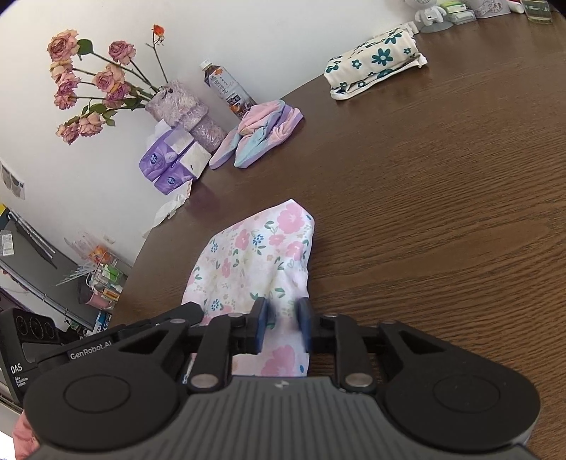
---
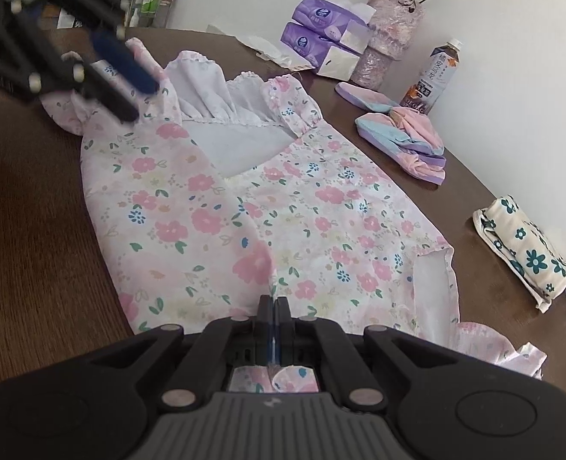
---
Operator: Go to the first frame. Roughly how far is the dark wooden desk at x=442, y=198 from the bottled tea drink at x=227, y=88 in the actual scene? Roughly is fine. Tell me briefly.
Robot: About 60 cm apart.
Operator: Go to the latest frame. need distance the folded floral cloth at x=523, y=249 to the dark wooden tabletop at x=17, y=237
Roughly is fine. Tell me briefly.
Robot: Around 51 cm, point to point.
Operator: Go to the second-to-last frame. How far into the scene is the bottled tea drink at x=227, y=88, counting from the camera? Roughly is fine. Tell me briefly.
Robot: 58 cm, roughly.
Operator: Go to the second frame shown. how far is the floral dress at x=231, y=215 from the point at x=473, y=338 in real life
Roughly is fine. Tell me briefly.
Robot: approx 19 cm
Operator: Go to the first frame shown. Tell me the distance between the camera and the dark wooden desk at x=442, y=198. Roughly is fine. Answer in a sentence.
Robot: The dark wooden desk at x=442, y=198 sits about 17 cm away.
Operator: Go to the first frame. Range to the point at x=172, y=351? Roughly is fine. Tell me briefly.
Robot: Roughly 7 cm.
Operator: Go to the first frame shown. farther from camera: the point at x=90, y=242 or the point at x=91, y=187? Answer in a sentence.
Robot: It's the point at x=90, y=242.
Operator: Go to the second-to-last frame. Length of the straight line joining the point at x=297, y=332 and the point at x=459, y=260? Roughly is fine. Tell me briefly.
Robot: About 11 cm, straight-line.
